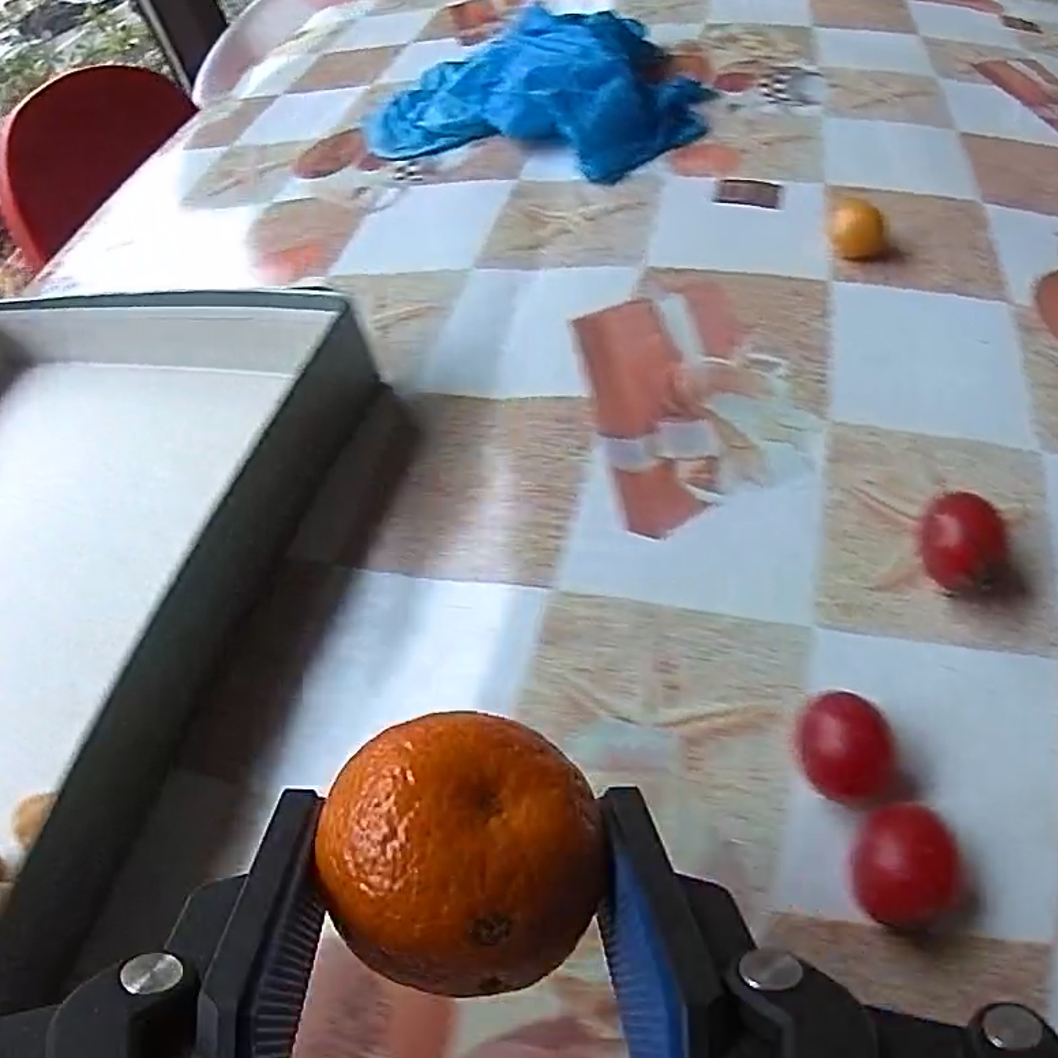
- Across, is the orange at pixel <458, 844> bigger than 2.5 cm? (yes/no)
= Yes.
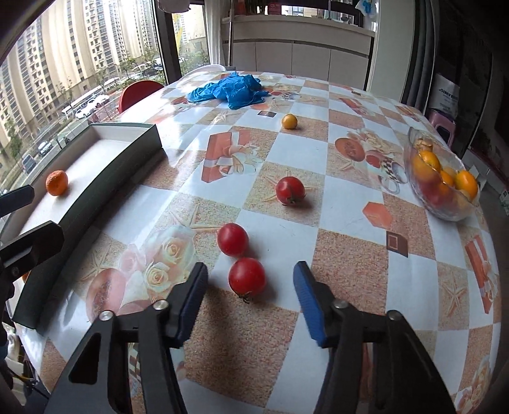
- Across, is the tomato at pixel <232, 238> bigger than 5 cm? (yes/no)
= No.
